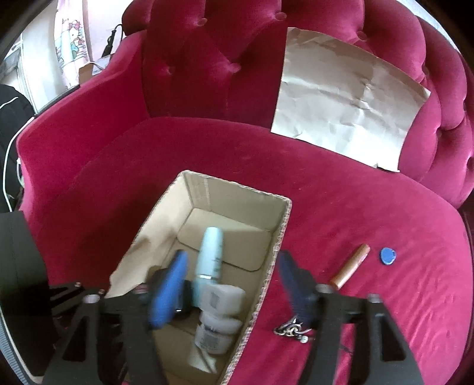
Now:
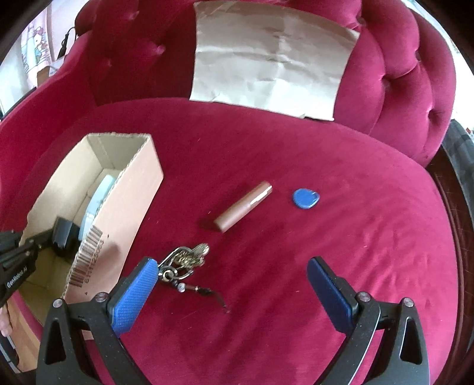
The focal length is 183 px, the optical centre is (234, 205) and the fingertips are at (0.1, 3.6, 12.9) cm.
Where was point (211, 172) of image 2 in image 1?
[320, 228]
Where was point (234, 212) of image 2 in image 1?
[346, 272]
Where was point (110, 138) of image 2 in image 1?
[225, 184]
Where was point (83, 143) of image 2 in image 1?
[180, 181]
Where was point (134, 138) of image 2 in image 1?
[268, 197]
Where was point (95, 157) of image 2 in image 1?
[188, 196]
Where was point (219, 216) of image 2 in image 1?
[335, 275]
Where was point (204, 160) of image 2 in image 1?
[312, 214]
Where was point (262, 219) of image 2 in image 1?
[361, 275]
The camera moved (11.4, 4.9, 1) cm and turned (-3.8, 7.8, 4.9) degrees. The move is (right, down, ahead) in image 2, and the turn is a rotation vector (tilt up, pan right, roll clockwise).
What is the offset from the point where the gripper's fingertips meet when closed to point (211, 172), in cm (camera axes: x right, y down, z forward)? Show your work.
Match in image 1: (320, 228)
Lens distortion: too large to triangulate
Estimated depth ≈ 22.9 cm
Right of the camera = (x − centre x) × depth / focal length = (211 − 234) × 22.9 / 183 = -2.9 cm
Down from the camera = (y − centre y) × depth / focal length = (172 − 205) × 22.9 / 183 = -4.1 cm
From the fingertips = (right, down, depth) − fingertips = (-2.9, -4.1, 22.9) − (0.1, 3.6, 12.9) = (-3.0, -7.7, 10.0) cm
Between the fingers? no
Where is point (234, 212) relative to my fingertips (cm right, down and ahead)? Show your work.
Match in image 1: (346, 272)
Lens distortion: too large to triangulate
Estimated depth ≈ 18.4 cm
Right of the camera = (x − centre x) × depth / focal length = (234 − 234) × 18.4 / 183 = 0.0 cm
Down from the camera = (y − centre y) × depth / focal length = (212 − 205) × 18.4 / 183 = 0.7 cm
From the fingertips = (right, down, depth) − fingertips = (0.0, 0.7, 18.4) − (0.1, 3.6, 12.9) = (-0.1, -2.9, 5.5) cm
Between the fingers? no
